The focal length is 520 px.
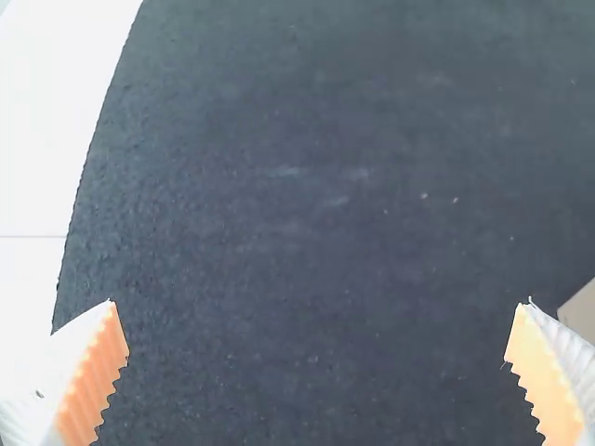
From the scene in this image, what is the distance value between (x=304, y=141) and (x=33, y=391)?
0.356 meters

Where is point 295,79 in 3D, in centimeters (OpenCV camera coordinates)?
(-2.4, -14.2, 45.8)

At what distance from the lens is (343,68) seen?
1.536 feet

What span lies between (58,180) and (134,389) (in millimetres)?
213

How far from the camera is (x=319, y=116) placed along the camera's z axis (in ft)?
1.435

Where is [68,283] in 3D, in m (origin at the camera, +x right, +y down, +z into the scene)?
(-0.195, 0.040, 0.352)

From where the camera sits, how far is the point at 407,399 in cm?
32.8

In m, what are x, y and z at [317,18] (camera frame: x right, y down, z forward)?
(-0.003, -0.229, 0.505)

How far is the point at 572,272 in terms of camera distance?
14.87 inches

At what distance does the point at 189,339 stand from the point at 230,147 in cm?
16.5

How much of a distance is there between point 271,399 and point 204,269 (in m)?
0.106

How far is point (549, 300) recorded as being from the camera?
0.366 metres

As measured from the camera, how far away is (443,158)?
0.423 meters

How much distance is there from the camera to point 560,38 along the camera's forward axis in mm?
527

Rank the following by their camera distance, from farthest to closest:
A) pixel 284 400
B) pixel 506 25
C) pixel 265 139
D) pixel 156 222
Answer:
pixel 506 25 > pixel 265 139 > pixel 156 222 > pixel 284 400

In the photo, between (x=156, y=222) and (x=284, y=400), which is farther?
(x=156, y=222)

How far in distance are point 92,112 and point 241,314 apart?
261 millimetres

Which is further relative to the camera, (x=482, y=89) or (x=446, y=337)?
(x=482, y=89)

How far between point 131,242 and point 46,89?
244 mm

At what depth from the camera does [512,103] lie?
18.17 inches

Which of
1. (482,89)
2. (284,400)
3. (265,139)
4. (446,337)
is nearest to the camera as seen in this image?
(284,400)

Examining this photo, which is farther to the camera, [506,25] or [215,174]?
[506,25]

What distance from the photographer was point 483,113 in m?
0.452
